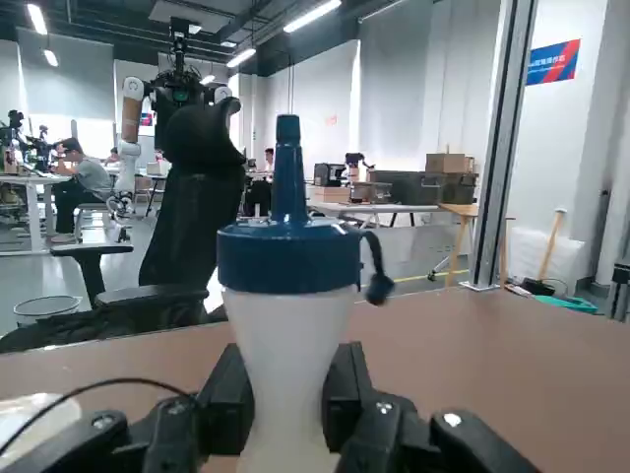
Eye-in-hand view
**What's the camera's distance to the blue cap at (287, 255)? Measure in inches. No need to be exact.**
about 4 in

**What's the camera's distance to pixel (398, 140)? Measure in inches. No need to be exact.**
about 203 in

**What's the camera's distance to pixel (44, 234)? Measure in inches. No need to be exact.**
about 162 in

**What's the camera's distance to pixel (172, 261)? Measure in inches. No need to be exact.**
about 47 in

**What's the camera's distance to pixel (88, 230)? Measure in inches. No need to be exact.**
about 192 in

